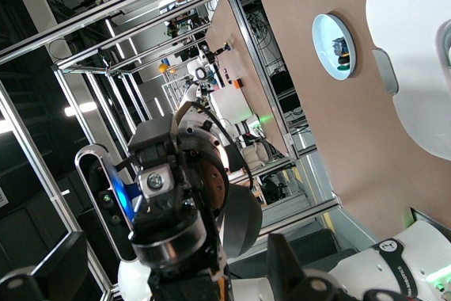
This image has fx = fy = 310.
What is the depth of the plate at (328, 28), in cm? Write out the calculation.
Actual size ≈ 17.5 cm
Opposite edges: (324, 14), (345, 78)
Size in pixels = sqrt((345 - 324)^2 + (78 - 14)^2) = 67 px
Depth = focal length * actual size / size in pixels = 310 * 17.5 / 67 = 81.0 cm
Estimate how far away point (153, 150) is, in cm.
20.2
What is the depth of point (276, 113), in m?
2.00
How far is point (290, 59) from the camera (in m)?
1.22
